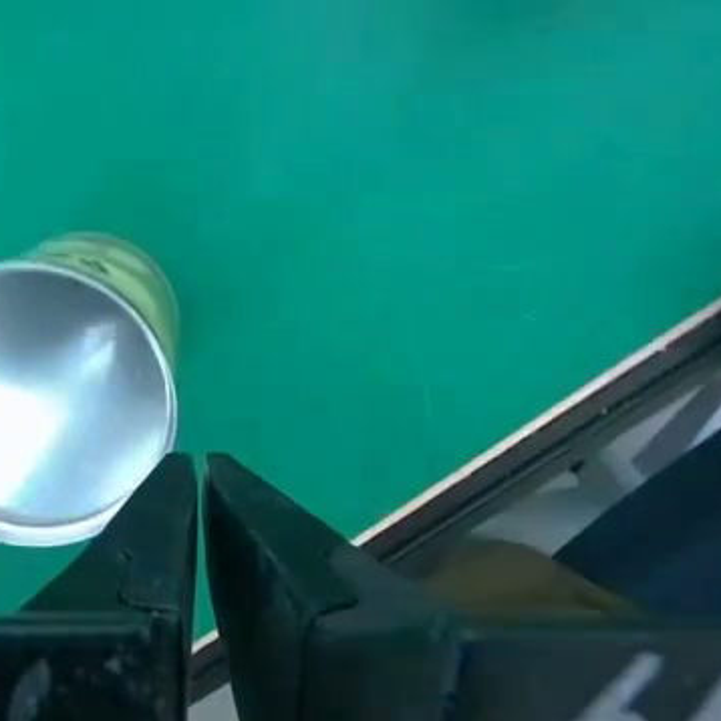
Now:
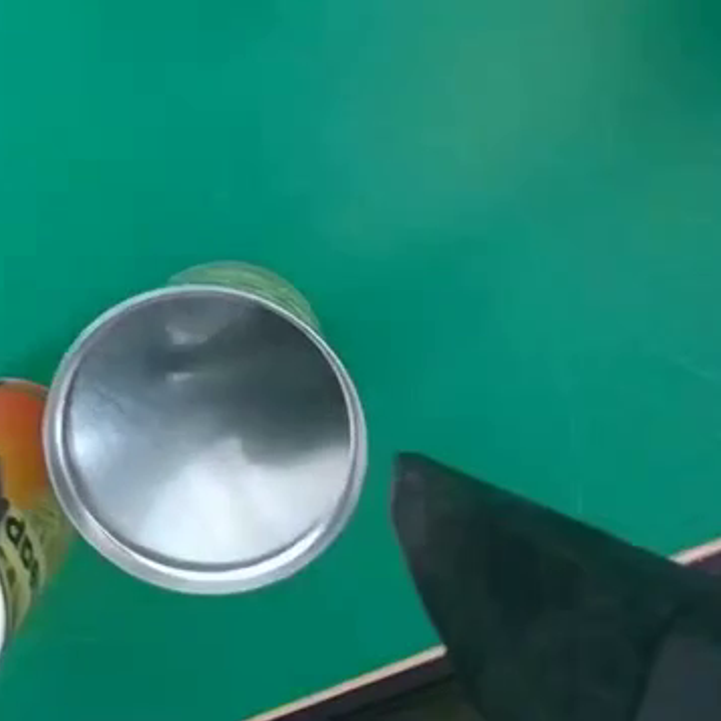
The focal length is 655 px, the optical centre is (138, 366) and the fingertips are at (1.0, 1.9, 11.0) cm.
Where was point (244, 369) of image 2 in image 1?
[60, 335]
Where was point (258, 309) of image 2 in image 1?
[52, 278]
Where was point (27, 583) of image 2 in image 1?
out of view
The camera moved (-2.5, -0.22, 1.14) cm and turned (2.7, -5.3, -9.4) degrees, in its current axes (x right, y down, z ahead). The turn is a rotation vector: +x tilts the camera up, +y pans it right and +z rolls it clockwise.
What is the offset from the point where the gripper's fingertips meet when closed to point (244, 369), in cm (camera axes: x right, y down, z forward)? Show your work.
Same point in image 1: (60, 335)
Lens distortion: small
Corrected for the turn = (60, 335) rotated by (-2.7, 5.3, 9.4) degrees = (124, 359)
Shift in x = 124 − 244 = -120 px
Pixels from centre = 124 − 138 = -14 px
Depth = (focal length × move right − pixels from centre × move ahead) / shift = (655 × (-2.5) − (-14) × 1.14) / (-120) = (-1637.5 − (-15.96)) / (-120) = -1621.54 / (-120) = 13.5 cm
Right of the camera = (x − centre x) × depth / focal length = (244 − 138) × 13.5 / 655 = 2.2 cm
Down from the camera = (y − centre y) × depth / focal length = (369 − 366) × 13.5 / 655 = 0.1 cm
Offset = (right, down, depth) − fingertips = (2.2, 0.1, 13.5) − (1.0, 1.9, 11.0) = (1.2, -1.8, 2.5) cm
If I closed now, would that point be between the fingertips? no
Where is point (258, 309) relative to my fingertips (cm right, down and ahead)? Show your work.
Same point in image 1: (52, 278)
Lens distortion: small
Corrected for the turn = (52, 278) rotated by (-2.7, 5.3, 9.4) degrees = (126, 302)
Shift in x = 126 − 258 = -132 px
Pixels from centre = 126 − 138 = -12 px
Depth = (focal length × move right − pixels from centre × move ahead) / shift = (655 × (-2.5) − (-12) × 1.14) / (-132) = (-1637.5 − (-13.68)) / (-132) = -1623.82 / (-132) = 12.3 cm
Right of the camera = (x − centre x) × depth / focal length = (258 − 138) × 12.3 / 655 = 2.3 cm
Down from the camera = (y − centre y) × depth / focal length = (309 − 366) × 12.3 / 655 = -1.1 cm
Offset = (right, down, depth) − fingertips = (2.3, -1.1, 12.3) − (1.0, 1.9, 11.0) = (1.3, -3.0, 1.3) cm
If I closed now, would that point be between the fingertips? no
